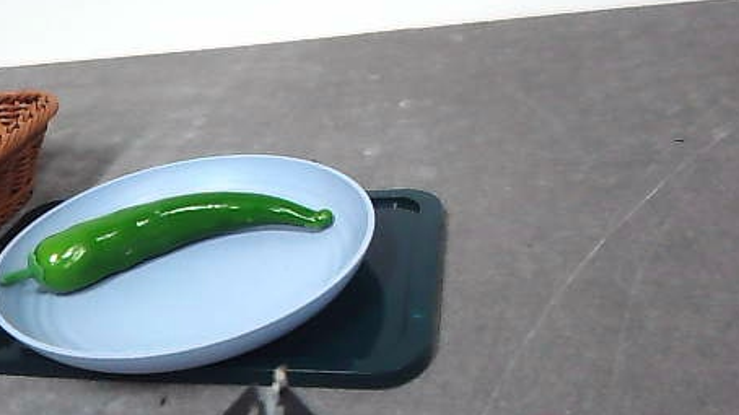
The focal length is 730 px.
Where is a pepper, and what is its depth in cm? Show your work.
Location: (100, 248)
Opposite edges: (22, 268), (291, 201)
Apparent size = √((291 - 22)² + (268 - 201)²) = 277 px
Physical size ≈ 14.9 cm
Depth = focal length · physical size / apparent size = 730 · 14.9 / 277 = 39.3 cm
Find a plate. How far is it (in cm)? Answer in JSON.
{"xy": [215, 298], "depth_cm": 37.3}
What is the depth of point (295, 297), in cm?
35.9
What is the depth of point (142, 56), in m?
0.792
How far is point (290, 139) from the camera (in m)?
0.544
